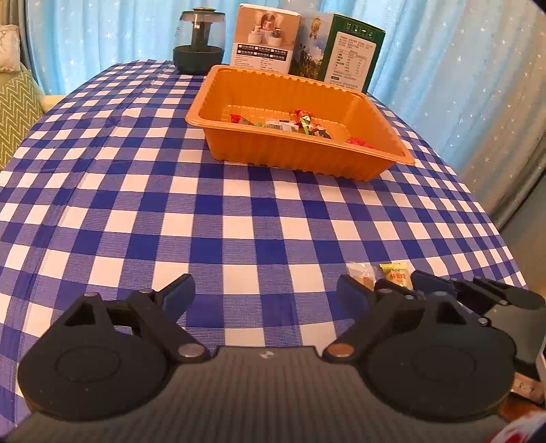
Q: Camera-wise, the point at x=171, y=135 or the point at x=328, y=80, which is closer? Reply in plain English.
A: The point at x=171, y=135.
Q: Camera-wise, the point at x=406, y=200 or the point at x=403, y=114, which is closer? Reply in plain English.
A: The point at x=406, y=200.
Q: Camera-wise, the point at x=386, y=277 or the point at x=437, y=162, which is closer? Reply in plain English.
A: The point at x=386, y=277.
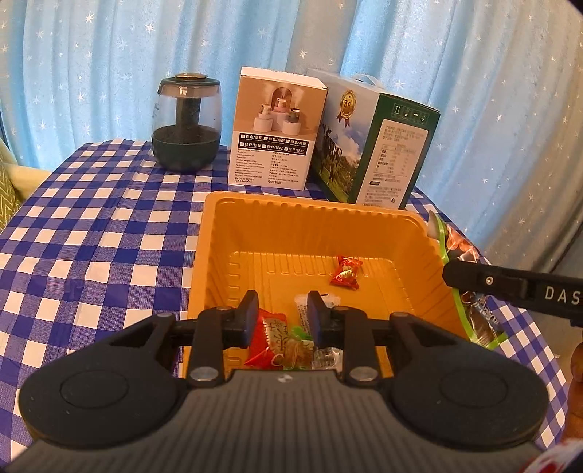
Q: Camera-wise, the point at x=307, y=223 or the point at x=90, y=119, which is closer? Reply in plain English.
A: The point at x=307, y=223.
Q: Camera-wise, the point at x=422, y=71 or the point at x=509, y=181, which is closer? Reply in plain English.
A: The point at x=422, y=71.
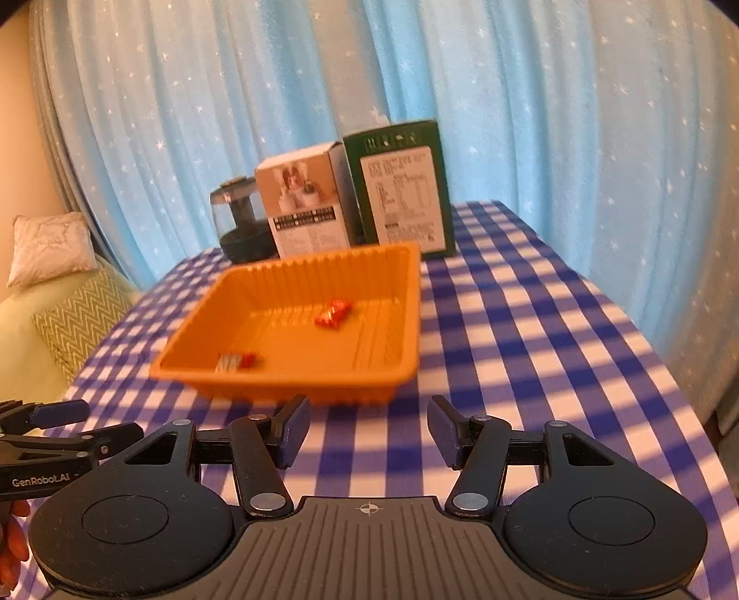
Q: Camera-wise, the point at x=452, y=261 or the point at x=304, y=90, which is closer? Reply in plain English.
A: The point at x=452, y=261.
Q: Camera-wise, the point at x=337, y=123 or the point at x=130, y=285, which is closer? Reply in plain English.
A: The point at x=337, y=123.
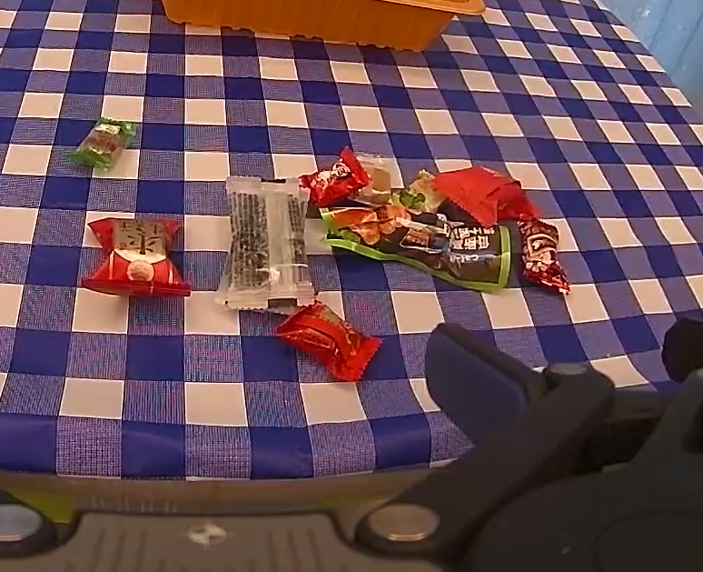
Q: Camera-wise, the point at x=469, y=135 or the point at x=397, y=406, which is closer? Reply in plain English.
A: The point at x=397, y=406.
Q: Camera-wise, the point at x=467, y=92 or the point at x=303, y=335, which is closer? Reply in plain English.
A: The point at x=303, y=335.
